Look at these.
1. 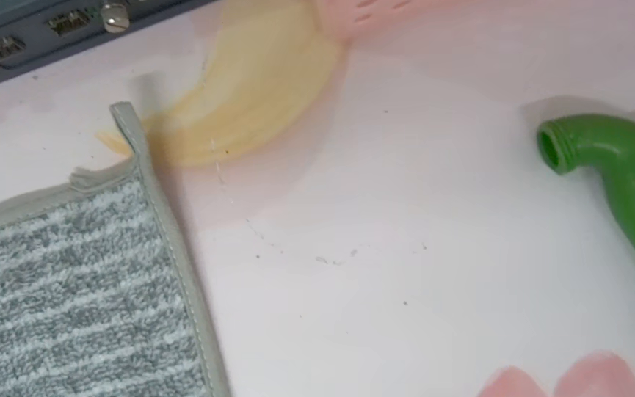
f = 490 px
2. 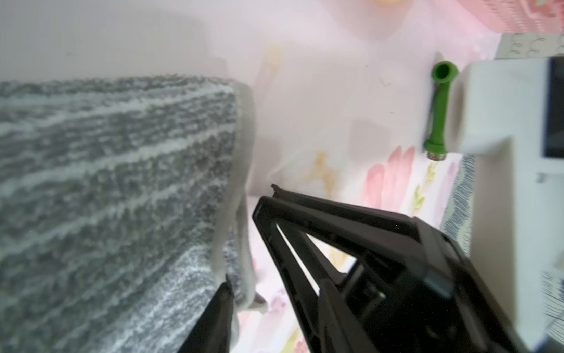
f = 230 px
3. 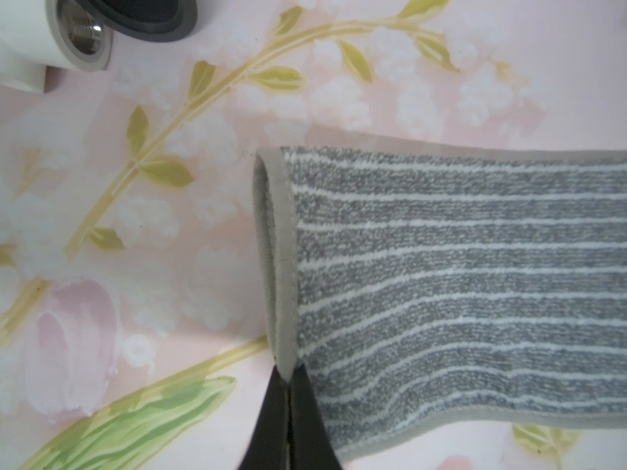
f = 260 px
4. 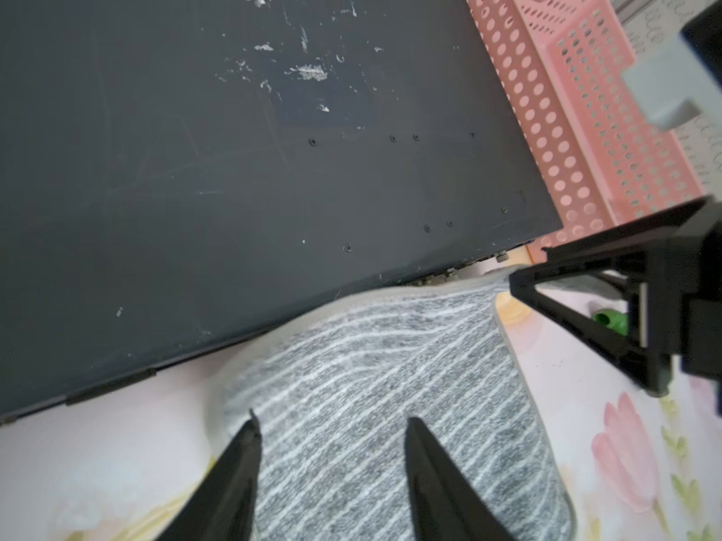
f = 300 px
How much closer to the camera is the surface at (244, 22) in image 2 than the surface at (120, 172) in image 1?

4.3 in

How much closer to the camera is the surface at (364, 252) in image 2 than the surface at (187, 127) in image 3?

1.5 in

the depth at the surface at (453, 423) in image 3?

about 5.7 in

